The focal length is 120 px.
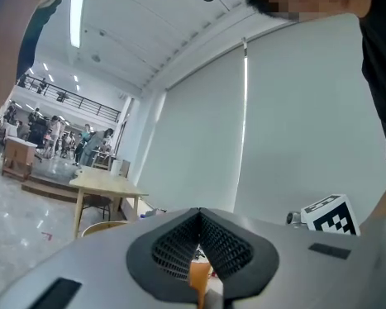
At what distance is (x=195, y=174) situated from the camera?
122.8 centimetres

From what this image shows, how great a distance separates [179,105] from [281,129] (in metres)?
1.45

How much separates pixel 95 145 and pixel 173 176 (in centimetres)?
262.7

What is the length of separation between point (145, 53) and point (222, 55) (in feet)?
4.70

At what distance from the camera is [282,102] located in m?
0.70

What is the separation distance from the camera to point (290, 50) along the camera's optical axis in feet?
2.15

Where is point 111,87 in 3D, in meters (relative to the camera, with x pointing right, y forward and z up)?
(-2.084, 2.627, 1.669)

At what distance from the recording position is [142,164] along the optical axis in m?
2.15

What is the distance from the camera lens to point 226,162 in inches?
39.20

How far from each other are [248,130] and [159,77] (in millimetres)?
2139

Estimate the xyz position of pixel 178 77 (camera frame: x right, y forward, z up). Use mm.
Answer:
(-264, 1932, 1320)

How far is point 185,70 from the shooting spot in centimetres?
174.4

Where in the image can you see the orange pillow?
[198,276]

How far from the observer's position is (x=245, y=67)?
1.00 metres

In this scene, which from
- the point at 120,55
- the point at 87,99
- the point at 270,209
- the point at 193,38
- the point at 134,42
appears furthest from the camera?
the point at 87,99

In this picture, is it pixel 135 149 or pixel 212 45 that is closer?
pixel 212 45

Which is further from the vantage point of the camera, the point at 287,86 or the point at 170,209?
the point at 170,209

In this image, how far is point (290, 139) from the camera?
25.27 inches
